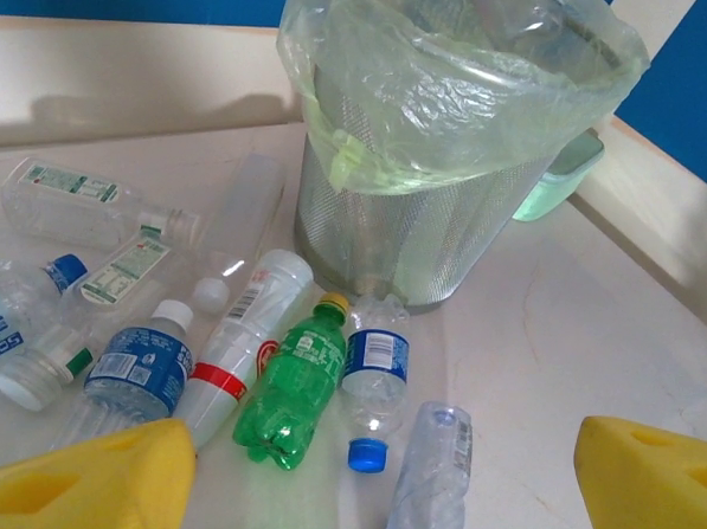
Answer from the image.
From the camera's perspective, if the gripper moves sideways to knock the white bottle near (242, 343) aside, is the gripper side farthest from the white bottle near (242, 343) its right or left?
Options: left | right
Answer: right
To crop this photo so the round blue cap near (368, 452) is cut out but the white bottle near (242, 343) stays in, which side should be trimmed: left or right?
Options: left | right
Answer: right
